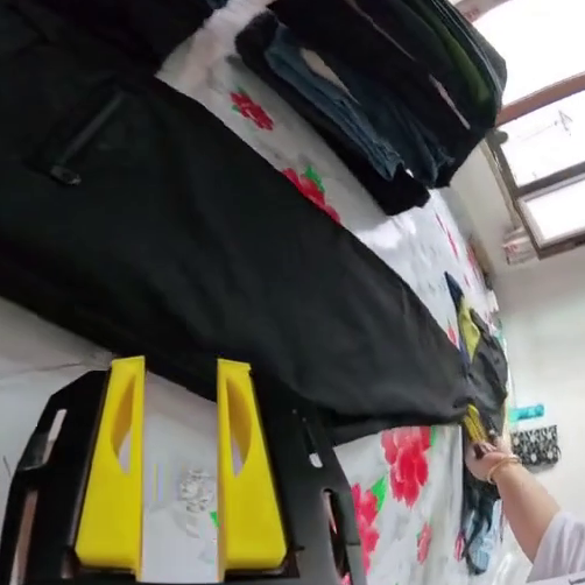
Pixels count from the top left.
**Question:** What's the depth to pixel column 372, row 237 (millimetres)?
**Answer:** Maybe 730 mm.

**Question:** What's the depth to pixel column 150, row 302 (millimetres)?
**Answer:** Maybe 243 mm.

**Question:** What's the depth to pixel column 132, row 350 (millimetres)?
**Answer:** Maybe 222 mm.

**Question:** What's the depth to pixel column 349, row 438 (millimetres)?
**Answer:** Maybe 408 mm.

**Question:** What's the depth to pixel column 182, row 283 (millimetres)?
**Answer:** Maybe 270 mm.

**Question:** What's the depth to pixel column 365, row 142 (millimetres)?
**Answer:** Maybe 690 mm.

